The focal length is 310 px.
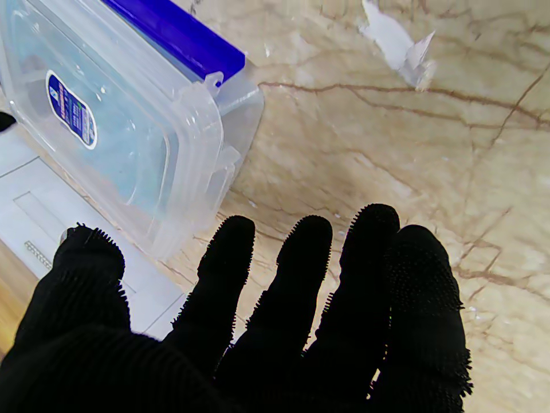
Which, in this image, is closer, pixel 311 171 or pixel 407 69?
pixel 407 69

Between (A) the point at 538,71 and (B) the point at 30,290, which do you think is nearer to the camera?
(A) the point at 538,71

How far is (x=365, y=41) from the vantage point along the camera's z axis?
0.538 feet

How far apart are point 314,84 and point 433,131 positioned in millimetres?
69

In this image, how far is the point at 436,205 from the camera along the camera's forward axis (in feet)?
0.61

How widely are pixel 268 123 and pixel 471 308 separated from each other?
0.17m

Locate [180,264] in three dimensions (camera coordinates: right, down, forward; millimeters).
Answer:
(-124, 76, 396)

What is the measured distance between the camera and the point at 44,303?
0.217 ft

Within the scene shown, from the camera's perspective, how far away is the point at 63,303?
0.07 m

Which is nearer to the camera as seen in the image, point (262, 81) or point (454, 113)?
point (454, 113)

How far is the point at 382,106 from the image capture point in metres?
0.17

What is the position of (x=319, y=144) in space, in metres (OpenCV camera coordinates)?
(0.027, -0.039, 0.205)

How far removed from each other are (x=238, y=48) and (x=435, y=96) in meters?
0.12

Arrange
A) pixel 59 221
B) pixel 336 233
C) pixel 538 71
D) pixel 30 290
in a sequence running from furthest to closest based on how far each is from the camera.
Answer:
1. pixel 59 221
2. pixel 30 290
3. pixel 336 233
4. pixel 538 71

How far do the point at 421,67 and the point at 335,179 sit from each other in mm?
78

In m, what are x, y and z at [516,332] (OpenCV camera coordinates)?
(0.140, 0.074, 0.197)

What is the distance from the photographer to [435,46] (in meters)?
0.15

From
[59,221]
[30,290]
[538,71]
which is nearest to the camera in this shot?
[538,71]

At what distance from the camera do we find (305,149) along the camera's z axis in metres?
0.21

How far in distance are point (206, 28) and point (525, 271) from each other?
22.7cm

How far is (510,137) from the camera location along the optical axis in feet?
0.50

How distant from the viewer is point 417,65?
0.16 m

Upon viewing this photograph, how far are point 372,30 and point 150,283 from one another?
409 millimetres
